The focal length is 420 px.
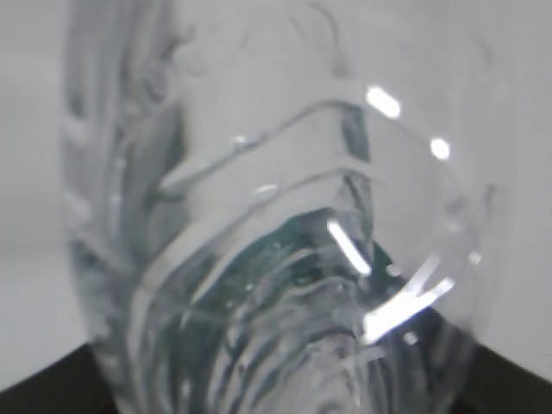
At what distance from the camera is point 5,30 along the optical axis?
0.796ft

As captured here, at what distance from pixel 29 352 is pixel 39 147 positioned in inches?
5.58

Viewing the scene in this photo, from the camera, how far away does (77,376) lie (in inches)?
2.68

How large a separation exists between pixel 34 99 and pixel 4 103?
1.8 cm

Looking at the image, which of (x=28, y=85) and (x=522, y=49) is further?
(x=522, y=49)

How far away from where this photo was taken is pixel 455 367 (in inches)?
2.90

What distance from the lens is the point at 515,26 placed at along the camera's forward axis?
0.38 metres

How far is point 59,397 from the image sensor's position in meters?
0.06

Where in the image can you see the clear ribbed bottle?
(277,224)

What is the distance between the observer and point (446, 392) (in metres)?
0.07

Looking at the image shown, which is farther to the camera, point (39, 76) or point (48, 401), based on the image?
point (39, 76)

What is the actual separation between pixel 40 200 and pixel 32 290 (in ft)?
0.20

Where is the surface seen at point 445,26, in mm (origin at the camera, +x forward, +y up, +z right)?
(384, 149, 151)

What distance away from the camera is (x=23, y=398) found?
0.06 m

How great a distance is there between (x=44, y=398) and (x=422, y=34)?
1.313ft

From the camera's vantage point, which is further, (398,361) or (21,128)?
(21,128)

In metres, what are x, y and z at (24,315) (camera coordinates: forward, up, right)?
(0.286, -0.083, -0.170)

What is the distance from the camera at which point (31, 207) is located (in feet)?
0.91
